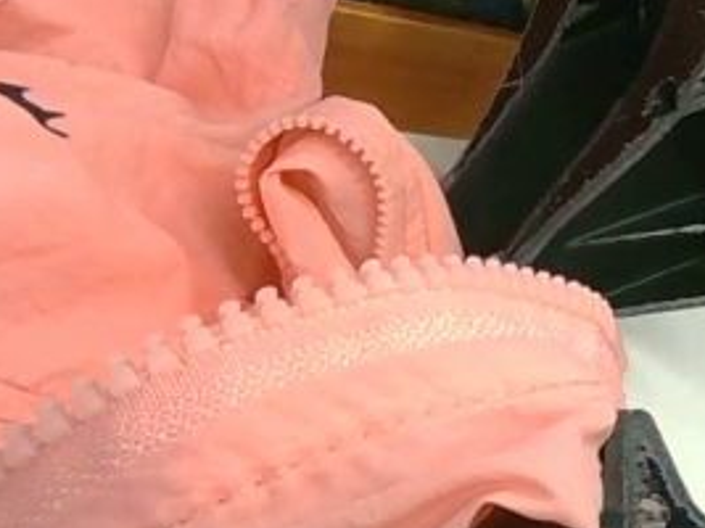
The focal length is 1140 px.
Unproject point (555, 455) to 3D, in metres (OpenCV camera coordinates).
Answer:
(0.020, 0.019, 0.111)

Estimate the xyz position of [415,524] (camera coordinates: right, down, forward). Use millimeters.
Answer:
(6, 24, 106)

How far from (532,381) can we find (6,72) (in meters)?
0.20

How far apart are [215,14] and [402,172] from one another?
0.11 meters

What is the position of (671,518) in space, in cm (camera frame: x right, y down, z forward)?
(2.9, 2.3, 10.0)

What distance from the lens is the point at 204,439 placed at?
0.356ft

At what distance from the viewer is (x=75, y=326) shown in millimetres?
260

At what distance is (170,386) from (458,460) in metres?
0.03

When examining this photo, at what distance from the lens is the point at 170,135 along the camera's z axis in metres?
0.30

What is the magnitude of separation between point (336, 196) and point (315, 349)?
13.8 centimetres

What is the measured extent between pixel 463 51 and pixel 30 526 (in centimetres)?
30.6

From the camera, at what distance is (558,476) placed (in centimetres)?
11.1

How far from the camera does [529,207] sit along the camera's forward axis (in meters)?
0.30

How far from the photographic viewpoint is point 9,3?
0.32 meters

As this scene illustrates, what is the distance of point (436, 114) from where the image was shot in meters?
0.41

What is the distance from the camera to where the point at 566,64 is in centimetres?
29.2

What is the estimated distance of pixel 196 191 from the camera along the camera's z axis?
29.4 cm
